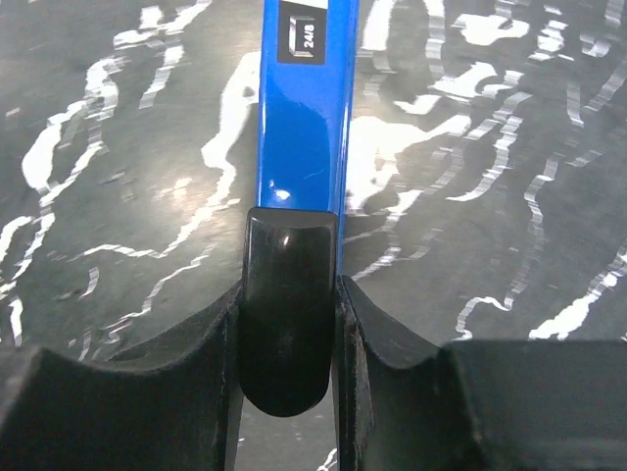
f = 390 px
Query: Tell me how far into the scene pixel (x=427, y=88) sits, measured from the camera. [mm] Number only.
Result: 148
Query: which one closer to camera, the blue stapler @ (x=304, y=108) or pixel (x=186, y=333)?
Result: pixel (x=186, y=333)
Query: depth of pixel (x=18, y=311)
[mm] Number only.
Result: 175
